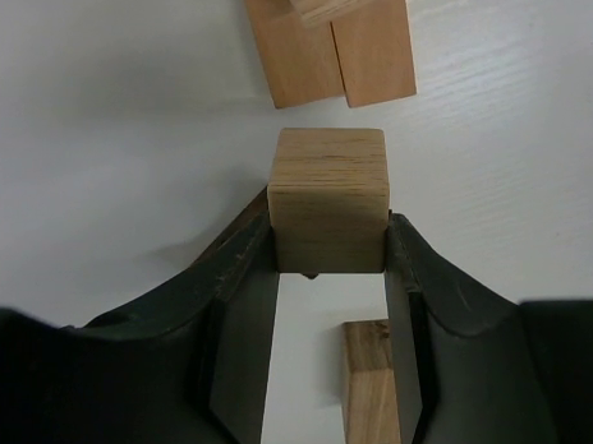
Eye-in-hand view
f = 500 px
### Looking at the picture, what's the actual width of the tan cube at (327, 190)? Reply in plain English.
The true width of the tan cube at (327, 190) is 3.0 centimetres.

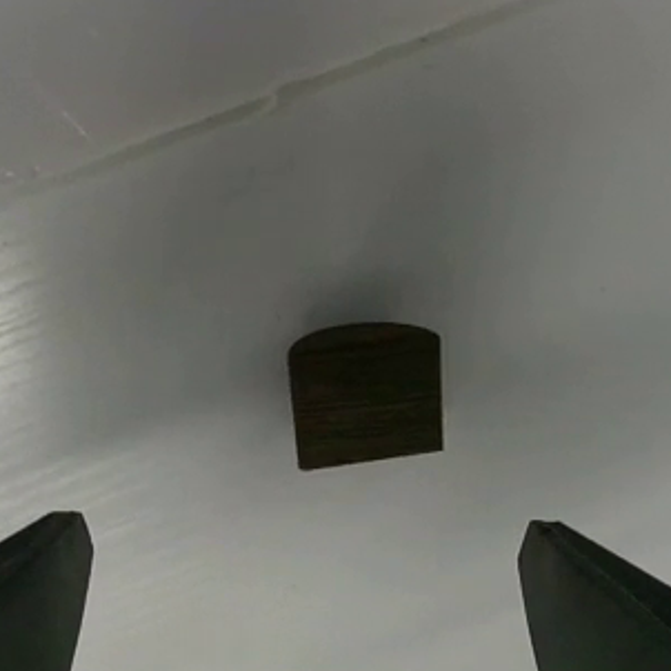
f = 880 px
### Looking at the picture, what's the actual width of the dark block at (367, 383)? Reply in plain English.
The true width of the dark block at (367, 383) is 3.5 centimetres.

